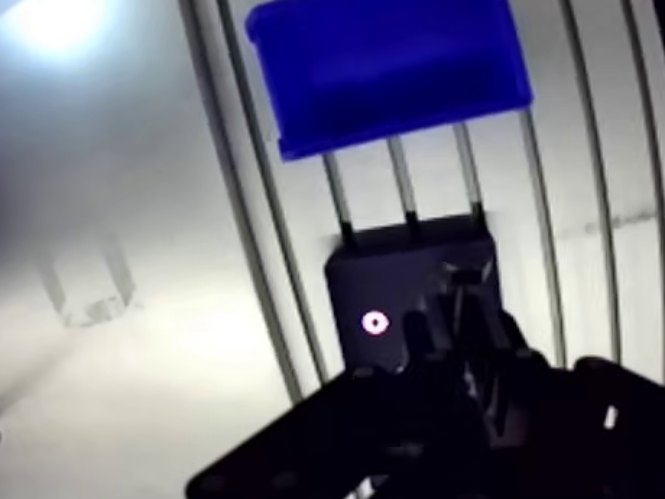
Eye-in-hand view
Operator: Give the depth of the surface at (372, 206) relative to the camera. Measure in mm.
Robot: 416 millimeters
Operator: What's the z-distance of the spot at (383, 274) from the camera? Measure in mm.
Robot: 409 millimeters
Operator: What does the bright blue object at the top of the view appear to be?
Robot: It appears to be a rectangular plastic bin or container.
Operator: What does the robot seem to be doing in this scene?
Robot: It seems to be positioning its gripper over a dark boxy object on a metal surface.
Operator: does the surface at (129, 434) sit further than 280 millimeters away from the lens
Robot: yep
Operator: Which object, the surface at (432, 136) or the surface at (153, 321), has more distance to the camera?
Robot: the surface at (153, 321)
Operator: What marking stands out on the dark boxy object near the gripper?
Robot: It has a small bright ring with a dark centre.
